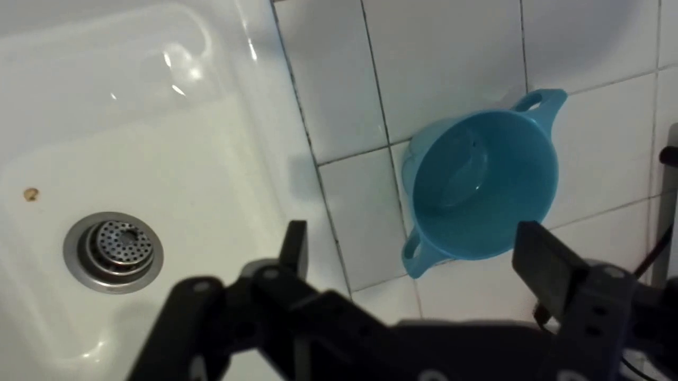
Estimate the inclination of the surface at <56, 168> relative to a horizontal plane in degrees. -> 3 degrees.
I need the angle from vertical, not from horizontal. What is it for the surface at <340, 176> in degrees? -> 90 degrees.
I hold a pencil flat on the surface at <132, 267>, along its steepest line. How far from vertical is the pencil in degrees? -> 89 degrees.
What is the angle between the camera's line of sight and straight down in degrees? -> 21 degrees.
